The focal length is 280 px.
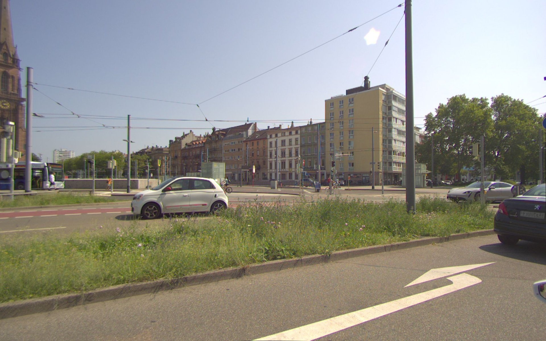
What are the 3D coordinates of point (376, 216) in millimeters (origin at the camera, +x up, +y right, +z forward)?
(-1112, 2687, 7420)

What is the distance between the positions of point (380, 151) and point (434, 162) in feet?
38.7

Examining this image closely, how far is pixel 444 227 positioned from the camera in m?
6.82

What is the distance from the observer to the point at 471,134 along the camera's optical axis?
59.3m

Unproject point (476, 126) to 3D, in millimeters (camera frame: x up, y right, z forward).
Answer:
(8947, 40848, 56747)

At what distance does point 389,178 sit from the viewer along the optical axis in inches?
2868

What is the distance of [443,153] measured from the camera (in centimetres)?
6463

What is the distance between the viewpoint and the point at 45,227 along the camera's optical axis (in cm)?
788

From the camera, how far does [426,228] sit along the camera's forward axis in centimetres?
662

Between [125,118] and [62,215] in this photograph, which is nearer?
[62,215]

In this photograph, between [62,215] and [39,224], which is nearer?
[39,224]

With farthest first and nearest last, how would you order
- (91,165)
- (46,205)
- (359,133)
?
(359,133) > (91,165) > (46,205)

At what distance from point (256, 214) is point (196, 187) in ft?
18.1

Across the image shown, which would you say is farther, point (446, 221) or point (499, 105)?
point (499, 105)

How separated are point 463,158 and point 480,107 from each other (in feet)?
38.1

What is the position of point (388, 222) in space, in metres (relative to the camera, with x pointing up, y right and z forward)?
(-1.18, 2.82, 6.92)

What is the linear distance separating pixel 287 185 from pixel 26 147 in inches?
1587

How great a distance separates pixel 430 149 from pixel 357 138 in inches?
657

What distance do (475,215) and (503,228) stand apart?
2688mm

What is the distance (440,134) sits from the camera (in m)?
62.9

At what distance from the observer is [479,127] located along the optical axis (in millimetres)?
57951

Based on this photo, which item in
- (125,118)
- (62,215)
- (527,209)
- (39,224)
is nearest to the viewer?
(527,209)

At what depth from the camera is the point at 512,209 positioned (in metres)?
5.96
